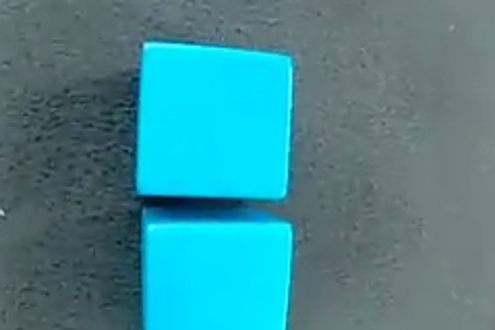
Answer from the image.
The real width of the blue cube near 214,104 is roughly three centimetres.
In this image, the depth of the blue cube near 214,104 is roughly eight centimetres.
